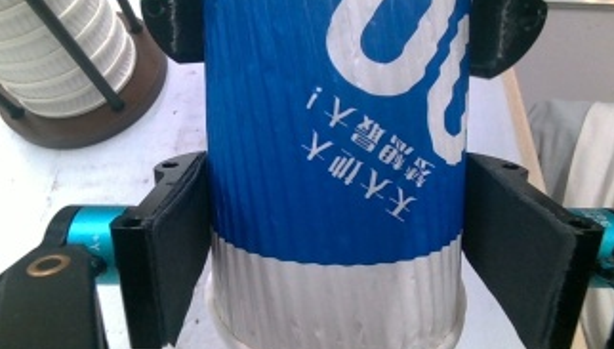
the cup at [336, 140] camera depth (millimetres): 70
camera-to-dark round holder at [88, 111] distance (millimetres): 241
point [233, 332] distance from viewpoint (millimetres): 88
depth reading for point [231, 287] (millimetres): 86
